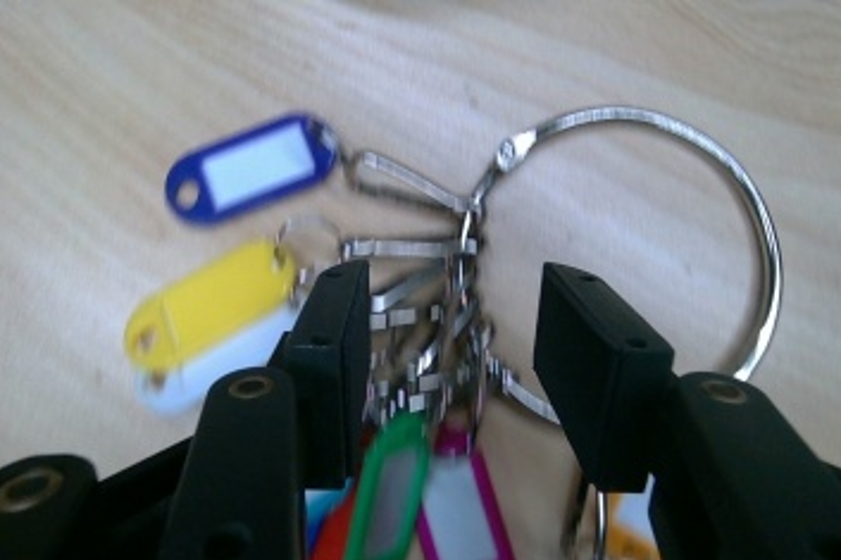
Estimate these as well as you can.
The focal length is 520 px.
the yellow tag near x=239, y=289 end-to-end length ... 48 mm
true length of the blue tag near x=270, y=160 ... 48 mm
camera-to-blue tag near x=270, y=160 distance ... 139 mm
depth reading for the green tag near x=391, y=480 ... 118 mm
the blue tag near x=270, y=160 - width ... 20 mm
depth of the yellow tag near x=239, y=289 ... 132 mm
